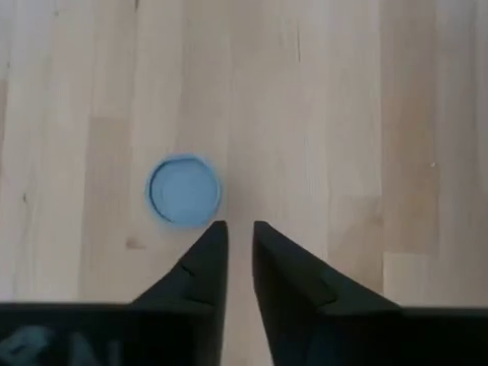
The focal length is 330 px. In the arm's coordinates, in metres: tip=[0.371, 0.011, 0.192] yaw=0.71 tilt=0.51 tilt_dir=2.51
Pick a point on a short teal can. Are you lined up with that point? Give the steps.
Short teal can: pixel (183, 190)
Where the gripper would land: (242, 228)
Error right in the image ≈ -0.051 m
Error up in the image ≈ 0.033 m
Image right, in the arm's axes = (cos(yaw), sin(yaw)) = (cos(0.71), sin(0.71)) = (0.758, 0.652)
Image up, in the arm's axes = (-sin(yaw), cos(yaw)) = (-0.652, 0.758)
Move = error right × image right + error up × image up = -0.051 × (0.758, 0.652) + 0.033 × (-0.652, 0.758) = (-0.060, -0.008) m
Target = tip + move = (0.371, 0.011) + (-0.060, -0.008) = (0.311, 0.003) m
Length of the move = √((-0.060)² + (-0.008)²) = 0.061 m
Lined up (within 0.02 m)? 0.061 ≥ 0.02, so no
